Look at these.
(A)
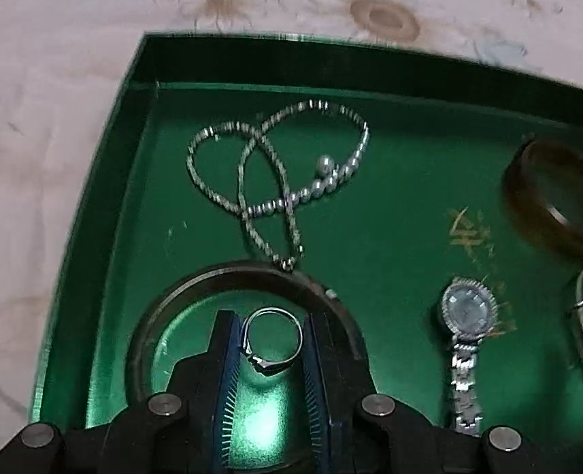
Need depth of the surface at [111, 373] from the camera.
about 12 cm

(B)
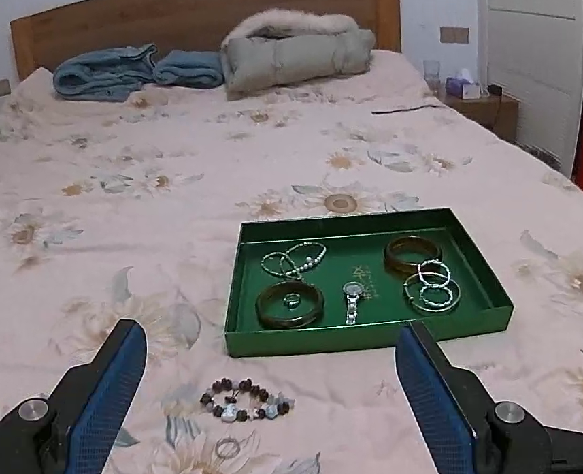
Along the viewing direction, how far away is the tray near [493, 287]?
about 44 cm

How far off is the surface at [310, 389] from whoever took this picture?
about 37 cm

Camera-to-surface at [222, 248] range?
about 58 cm

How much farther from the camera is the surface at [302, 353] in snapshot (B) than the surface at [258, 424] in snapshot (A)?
29 cm

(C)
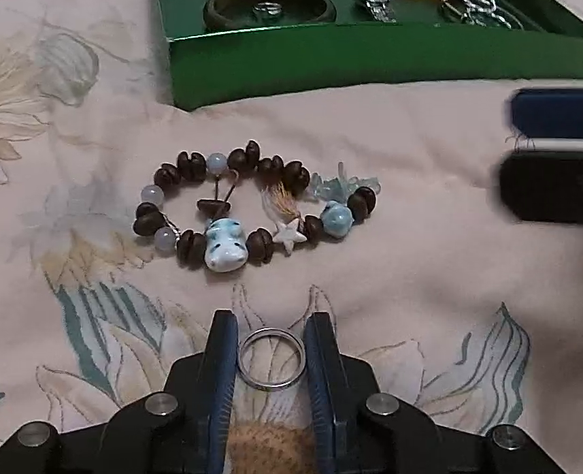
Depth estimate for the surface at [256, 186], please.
about 14 cm

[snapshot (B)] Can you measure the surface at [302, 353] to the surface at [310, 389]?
about 5 cm

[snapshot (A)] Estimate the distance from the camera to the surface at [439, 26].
about 28 cm

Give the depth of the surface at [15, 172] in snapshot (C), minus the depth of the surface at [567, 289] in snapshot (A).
-3 cm

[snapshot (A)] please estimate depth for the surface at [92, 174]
about 13 cm

